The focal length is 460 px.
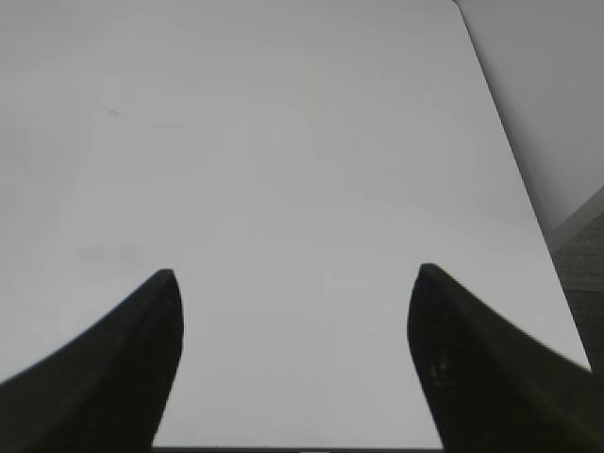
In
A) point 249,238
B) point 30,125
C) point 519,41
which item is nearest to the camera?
point 249,238

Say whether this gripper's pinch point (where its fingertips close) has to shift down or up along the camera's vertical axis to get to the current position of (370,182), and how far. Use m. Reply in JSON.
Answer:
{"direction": "up", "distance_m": 0.050}

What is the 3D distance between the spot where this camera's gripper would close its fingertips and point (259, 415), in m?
0.217

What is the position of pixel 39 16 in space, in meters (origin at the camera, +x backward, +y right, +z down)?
(-0.515, -0.292, -0.213)

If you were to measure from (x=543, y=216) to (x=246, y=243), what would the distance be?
0.297 metres

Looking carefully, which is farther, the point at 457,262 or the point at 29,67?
the point at 29,67

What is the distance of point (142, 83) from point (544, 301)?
0.423 m

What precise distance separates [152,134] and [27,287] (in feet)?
0.558

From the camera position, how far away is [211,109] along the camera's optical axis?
1.523 ft

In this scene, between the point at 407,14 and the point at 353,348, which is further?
the point at 407,14

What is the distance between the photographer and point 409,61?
54.8 centimetres

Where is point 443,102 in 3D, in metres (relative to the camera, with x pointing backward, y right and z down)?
(-0.512, 0.153, -0.118)

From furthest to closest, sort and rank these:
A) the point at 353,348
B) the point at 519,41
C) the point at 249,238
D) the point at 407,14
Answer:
1. the point at 407,14
2. the point at 519,41
3. the point at 249,238
4. the point at 353,348

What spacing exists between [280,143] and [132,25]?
9.34 inches

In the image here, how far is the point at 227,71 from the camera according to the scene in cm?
50.1

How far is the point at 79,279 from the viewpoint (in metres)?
0.343

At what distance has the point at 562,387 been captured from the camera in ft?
0.229

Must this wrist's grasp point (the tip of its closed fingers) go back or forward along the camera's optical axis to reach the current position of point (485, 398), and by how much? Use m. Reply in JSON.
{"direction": "back", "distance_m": 0.039}

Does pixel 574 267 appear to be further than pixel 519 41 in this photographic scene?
Yes

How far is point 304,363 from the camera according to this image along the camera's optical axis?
32.8 centimetres

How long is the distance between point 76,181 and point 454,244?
0.326 m

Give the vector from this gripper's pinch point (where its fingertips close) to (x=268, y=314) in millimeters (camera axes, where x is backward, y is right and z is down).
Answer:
(-224, -25, 53)

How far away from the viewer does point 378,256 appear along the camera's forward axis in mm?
386

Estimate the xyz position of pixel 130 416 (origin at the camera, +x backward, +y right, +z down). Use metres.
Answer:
(-0.086, -0.032, 0.038)

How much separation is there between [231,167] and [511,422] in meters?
0.370

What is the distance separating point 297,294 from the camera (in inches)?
14.07

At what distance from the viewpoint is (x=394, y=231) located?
40.3 cm
